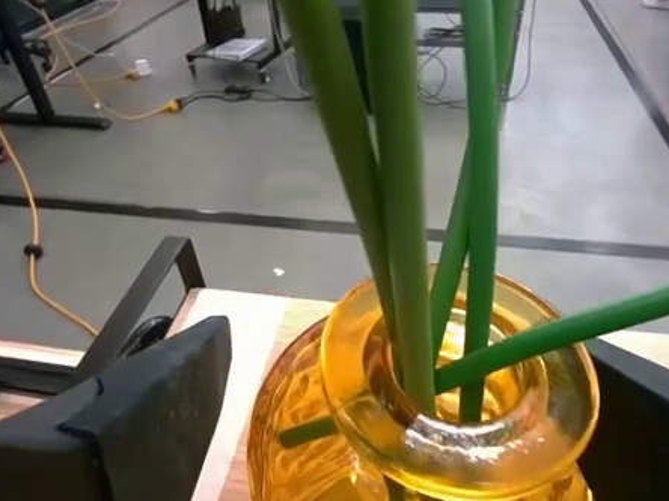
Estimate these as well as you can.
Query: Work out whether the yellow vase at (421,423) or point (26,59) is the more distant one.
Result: Point (26,59) is further away.
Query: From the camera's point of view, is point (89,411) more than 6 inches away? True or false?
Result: False.
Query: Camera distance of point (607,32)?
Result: Around 332.3 centimeters.
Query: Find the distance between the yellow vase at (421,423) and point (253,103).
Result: Around 287.2 centimeters.
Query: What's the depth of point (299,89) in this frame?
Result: It's 288.3 centimeters away.
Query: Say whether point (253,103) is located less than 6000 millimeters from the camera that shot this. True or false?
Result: True.
